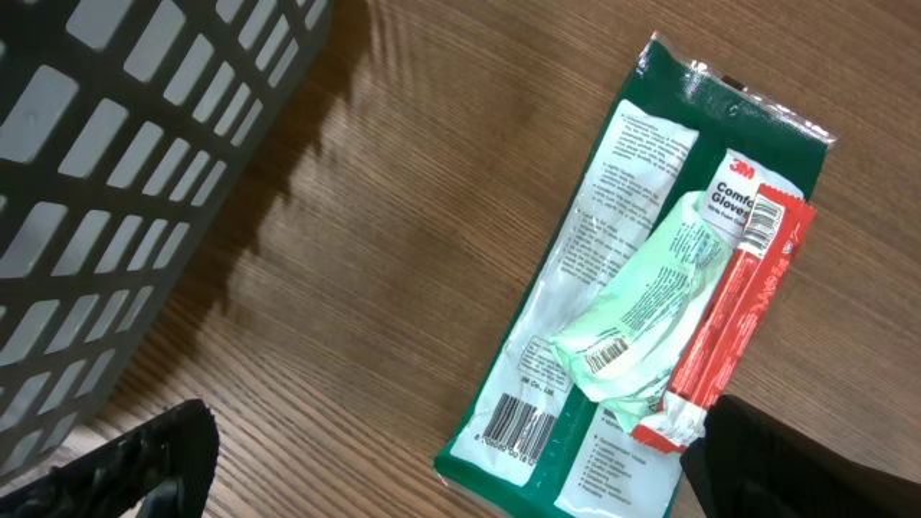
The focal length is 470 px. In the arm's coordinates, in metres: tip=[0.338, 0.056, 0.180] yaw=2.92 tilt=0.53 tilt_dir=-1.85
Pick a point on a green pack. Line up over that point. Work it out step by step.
Green pack: pixel (538, 453)
Where the gripper would land: (450, 338)
Gap right in the picture ≈ 0.052 m
Gap up in the picture ≈ -0.065 m
Picture right, in the arm's axes = (cos(yaw), sin(yaw)) = (cos(2.92), sin(2.92)) = (-0.976, 0.220)
Picture up, in the arm's axes = (-sin(yaw), cos(yaw)) = (-0.220, -0.976)
Move = gap right × picture right + gap up × picture up = 0.052 × (-0.976, 0.220) + (-0.065) × (-0.220, -0.976) = (-0.036, 0.075) m
New position = tip + move = (0.338, 0.056) + (-0.036, 0.075) = (0.302, 0.131) m
Length of the move = √((-0.036)² + 0.075²) = 0.083 m
Lined up already (within 0.02 m)? 0.083 ≥ 0.02, so no
